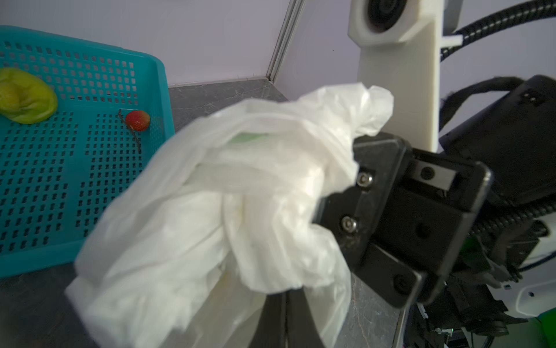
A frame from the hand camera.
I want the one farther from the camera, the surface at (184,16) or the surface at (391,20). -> That would be the surface at (184,16).
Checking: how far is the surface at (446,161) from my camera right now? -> Maybe 9 cm.
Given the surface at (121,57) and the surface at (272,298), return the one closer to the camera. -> Looks like the surface at (272,298).
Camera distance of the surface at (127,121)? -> The surface at (127,121) sits about 37 cm away.
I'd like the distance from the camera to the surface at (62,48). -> Its depth is about 32 cm.
